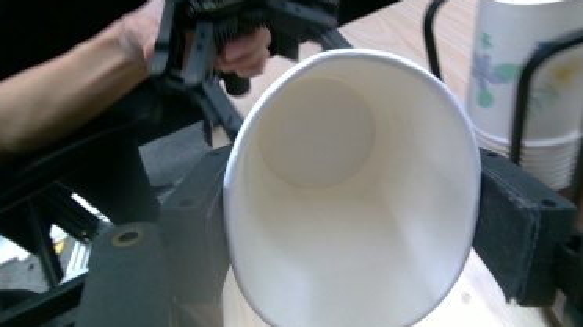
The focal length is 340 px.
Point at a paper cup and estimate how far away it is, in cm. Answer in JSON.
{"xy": [348, 208], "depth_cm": 13.8}
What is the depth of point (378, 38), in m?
0.447
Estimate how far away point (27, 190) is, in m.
0.367
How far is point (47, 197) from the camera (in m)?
1.300
